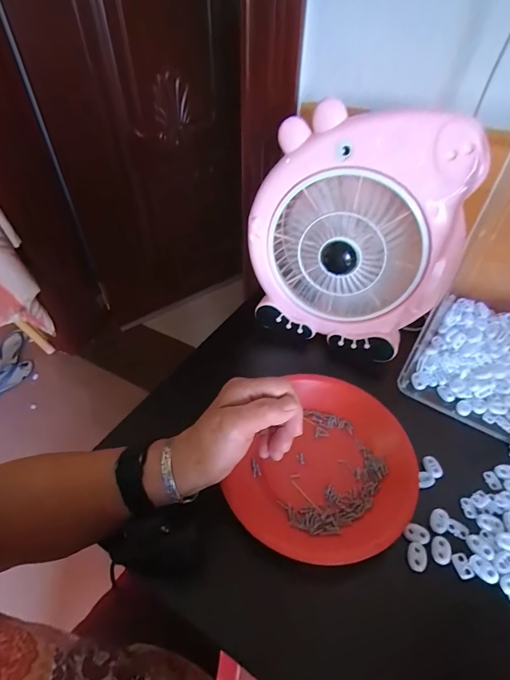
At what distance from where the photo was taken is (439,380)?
0.447 m

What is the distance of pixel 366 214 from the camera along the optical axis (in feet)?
1.242

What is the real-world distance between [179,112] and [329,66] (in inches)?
36.66

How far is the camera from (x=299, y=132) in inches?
14.81

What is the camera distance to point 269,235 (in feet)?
1.449

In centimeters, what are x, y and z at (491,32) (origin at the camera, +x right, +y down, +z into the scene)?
(21.9, -28.4, 32.4)

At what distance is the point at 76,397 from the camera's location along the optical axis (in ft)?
4.626

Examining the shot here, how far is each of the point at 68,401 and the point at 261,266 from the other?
4.055 feet

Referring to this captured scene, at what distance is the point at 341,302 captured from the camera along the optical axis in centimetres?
48.9

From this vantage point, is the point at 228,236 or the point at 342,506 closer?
the point at 342,506

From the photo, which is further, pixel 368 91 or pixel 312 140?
pixel 368 91

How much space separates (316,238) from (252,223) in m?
0.082

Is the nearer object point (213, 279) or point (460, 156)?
point (460, 156)

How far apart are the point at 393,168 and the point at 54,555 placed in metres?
0.487

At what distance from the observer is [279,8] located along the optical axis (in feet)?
1.311

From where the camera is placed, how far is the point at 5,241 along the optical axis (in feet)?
3.355

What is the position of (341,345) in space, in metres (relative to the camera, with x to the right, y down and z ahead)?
(0.118, 0.007, 0.478)

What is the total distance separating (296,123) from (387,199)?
12.5 cm

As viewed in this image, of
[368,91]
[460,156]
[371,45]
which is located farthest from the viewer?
[368,91]

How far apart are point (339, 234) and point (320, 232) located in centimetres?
2.3

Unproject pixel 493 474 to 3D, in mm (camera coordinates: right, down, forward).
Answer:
(250, 141, 367)

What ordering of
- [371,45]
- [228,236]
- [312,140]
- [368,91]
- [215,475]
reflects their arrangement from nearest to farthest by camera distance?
[215,475] → [312,140] → [371,45] → [368,91] → [228,236]

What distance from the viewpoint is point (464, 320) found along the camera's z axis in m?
0.463
